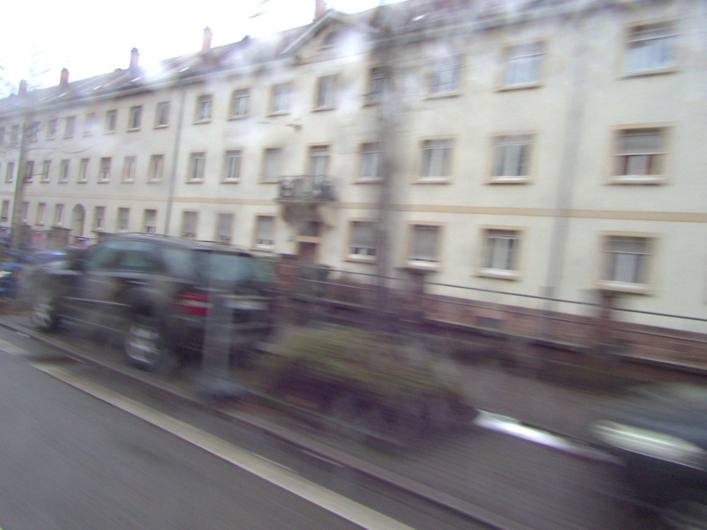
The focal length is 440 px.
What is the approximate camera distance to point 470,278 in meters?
14.6

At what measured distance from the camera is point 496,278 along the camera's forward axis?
14.0 metres

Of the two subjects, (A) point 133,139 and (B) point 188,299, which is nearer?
(B) point 188,299

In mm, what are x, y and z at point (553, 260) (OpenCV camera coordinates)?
(6139, -141, 13153)

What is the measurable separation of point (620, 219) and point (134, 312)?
1247 centimetres

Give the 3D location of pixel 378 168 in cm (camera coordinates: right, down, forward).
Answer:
(30, -109, 514)

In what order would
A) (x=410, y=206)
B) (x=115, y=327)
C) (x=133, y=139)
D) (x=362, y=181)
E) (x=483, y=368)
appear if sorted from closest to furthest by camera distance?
(x=115, y=327) < (x=483, y=368) < (x=410, y=206) < (x=362, y=181) < (x=133, y=139)

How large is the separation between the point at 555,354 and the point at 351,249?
35.9 feet

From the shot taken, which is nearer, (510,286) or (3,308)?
(3,308)

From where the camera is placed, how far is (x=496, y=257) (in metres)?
14.6

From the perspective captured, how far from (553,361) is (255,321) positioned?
5095mm

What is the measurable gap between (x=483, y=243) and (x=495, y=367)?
7.21 metres

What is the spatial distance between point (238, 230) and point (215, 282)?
15.6 meters

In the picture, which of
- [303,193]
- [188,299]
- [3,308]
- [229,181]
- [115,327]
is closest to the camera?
[188,299]

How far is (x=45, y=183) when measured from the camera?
32.6m

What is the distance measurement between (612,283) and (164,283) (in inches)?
472

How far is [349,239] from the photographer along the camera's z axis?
17.5 m

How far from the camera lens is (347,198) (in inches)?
696

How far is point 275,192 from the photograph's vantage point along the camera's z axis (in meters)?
19.9

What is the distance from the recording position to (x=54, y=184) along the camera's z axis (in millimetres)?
32096

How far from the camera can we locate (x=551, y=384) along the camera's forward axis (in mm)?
7259

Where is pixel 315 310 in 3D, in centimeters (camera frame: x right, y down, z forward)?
(-91, 105, 1049)

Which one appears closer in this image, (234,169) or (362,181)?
(362,181)
